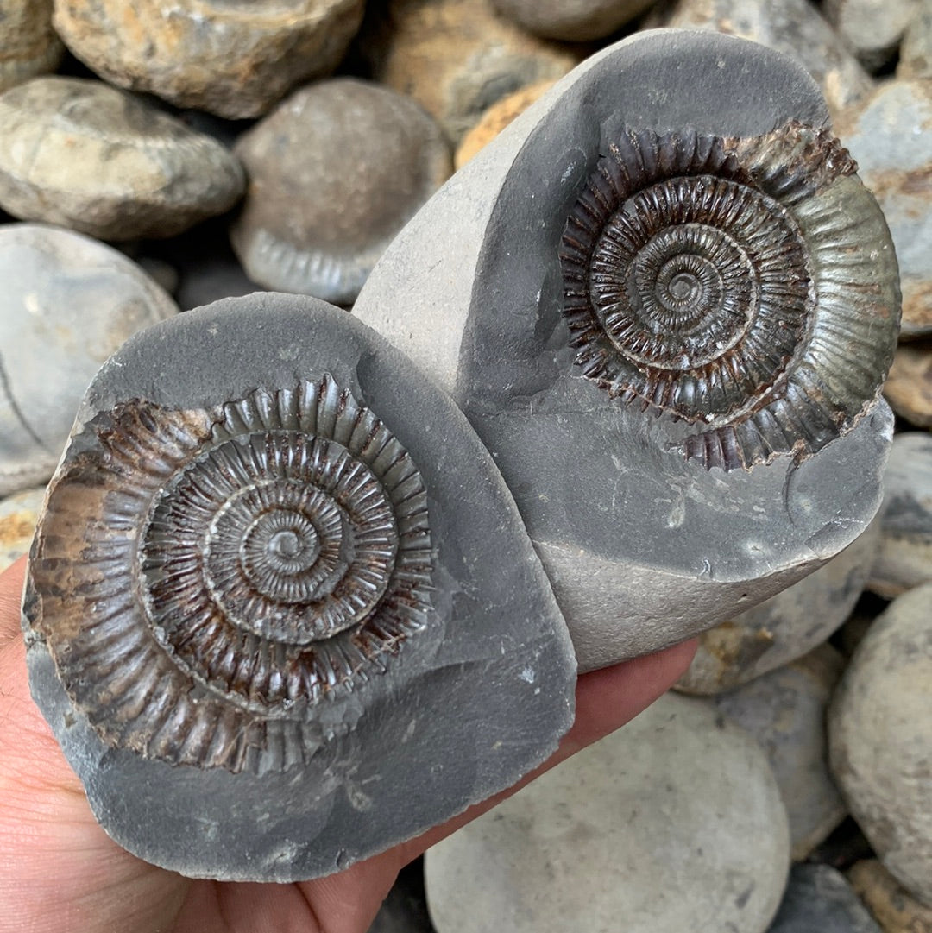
What's the distance from my viewpoint to the rounded stone @ x=333, y=185?
[A] 33.7 cm
[B] 17.2 cm
Answer: [A] 33.7 cm
Distance between the split nodule half @ x=662, y=333 and the rounded stone @ x=333, y=185 please
[A] 5.0 cm
[B] 14.6 cm
[C] 8.5 cm
Answer: [B] 14.6 cm
Length of the straight line joining the spiral ammonite shell @ x=232, y=571 and the tan stone @ x=497, y=120?
[A] 27.9 cm
[B] 16.7 cm
Answer: [B] 16.7 cm
